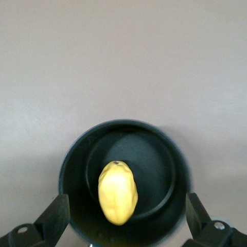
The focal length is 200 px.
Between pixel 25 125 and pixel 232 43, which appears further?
pixel 25 125

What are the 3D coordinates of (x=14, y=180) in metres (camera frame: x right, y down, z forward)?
(-0.196, 0.104, 0.375)

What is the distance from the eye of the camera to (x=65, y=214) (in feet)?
0.47

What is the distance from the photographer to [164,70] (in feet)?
1.12

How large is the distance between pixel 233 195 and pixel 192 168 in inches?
3.21

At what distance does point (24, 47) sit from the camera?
1.257ft

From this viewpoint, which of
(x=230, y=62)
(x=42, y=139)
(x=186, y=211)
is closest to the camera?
(x=186, y=211)

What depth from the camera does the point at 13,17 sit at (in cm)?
38.9

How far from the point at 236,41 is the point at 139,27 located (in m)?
0.17

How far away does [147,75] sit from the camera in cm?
34.7

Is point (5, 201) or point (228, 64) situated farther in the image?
point (5, 201)

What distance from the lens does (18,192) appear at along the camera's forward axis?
373 mm

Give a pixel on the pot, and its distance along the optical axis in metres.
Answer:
[78, 169], 0.323 metres

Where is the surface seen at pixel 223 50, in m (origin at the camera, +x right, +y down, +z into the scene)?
(0.173, -0.126, 0.330)

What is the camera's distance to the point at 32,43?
38.1 cm

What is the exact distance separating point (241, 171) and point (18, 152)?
1.287 ft

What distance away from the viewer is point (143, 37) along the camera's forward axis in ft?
1.15

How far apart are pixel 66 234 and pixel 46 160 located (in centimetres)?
13.5
